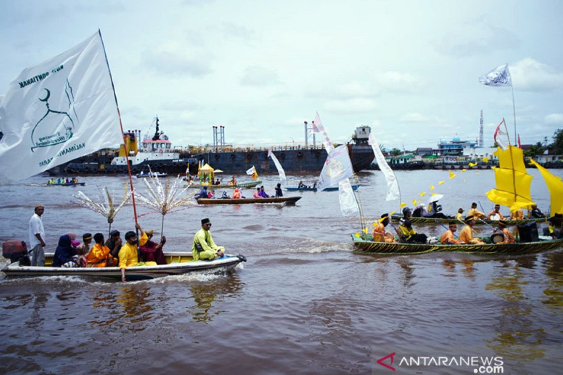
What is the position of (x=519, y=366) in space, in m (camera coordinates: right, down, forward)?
(3.28, 2.47, 5.61)

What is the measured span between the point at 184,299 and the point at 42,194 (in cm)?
3657

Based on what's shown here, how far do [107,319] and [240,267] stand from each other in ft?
14.0

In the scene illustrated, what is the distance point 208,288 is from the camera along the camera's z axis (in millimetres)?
9385

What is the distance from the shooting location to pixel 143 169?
2546 inches

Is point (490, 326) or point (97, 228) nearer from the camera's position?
point (490, 326)

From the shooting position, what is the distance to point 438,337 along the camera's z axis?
6570 mm

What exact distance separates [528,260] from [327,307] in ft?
23.4

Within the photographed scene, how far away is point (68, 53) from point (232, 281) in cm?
604

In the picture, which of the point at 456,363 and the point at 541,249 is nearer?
the point at 456,363

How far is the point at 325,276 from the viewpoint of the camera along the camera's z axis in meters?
10.5

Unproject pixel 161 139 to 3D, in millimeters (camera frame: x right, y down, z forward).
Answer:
(-20615, -8339, 70546)

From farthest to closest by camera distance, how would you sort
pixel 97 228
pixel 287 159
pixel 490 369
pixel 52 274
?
pixel 287 159, pixel 97 228, pixel 52 274, pixel 490 369

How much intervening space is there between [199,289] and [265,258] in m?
3.80

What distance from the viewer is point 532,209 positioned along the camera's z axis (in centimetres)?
1736

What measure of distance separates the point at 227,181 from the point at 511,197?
1712 inches

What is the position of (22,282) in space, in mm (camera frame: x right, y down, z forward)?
(-6132, 2248, 9706)

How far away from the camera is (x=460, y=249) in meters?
12.2

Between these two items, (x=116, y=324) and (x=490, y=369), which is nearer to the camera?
(x=490, y=369)

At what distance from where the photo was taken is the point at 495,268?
36.0 feet

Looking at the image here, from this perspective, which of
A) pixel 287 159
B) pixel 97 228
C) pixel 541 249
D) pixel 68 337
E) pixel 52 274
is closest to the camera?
pixel 68 337

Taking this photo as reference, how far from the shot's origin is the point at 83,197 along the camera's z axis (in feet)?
35.9

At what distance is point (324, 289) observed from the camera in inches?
370
